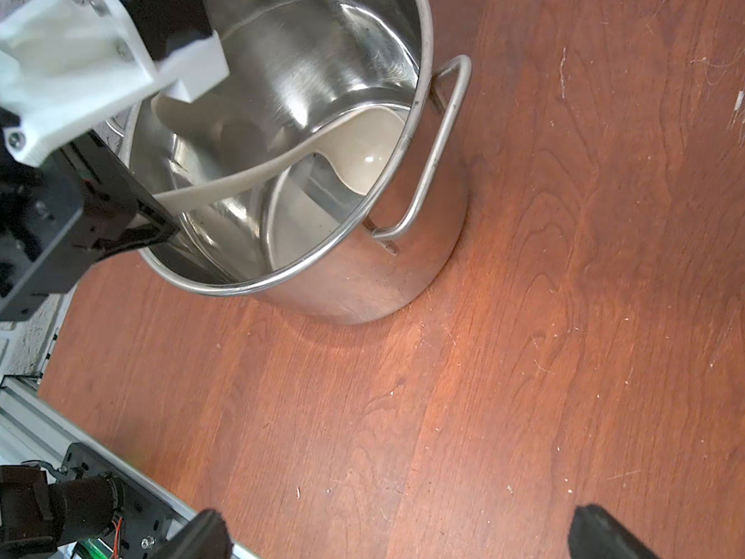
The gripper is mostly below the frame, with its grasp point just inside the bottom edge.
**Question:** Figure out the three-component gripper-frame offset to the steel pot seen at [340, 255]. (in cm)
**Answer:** 4.3 cm left / 1.2 cm up / 17.1 cm forward

